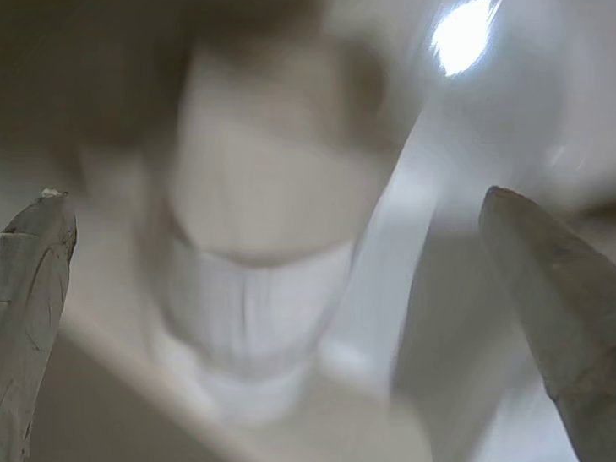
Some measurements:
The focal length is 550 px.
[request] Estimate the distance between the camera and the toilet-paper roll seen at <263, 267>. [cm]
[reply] 21.3 cm
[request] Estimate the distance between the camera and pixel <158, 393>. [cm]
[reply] 23.9 cm
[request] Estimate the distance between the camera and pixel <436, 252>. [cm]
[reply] 21.2 cm
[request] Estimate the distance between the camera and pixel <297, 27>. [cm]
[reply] 16.8 cm
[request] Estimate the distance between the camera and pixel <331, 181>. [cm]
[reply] 19.5 cm
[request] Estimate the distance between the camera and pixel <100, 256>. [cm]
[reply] 20.7 cm
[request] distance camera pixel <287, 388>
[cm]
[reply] 24.8 cm
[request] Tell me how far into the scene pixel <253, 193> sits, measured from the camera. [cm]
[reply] 19.6 cm
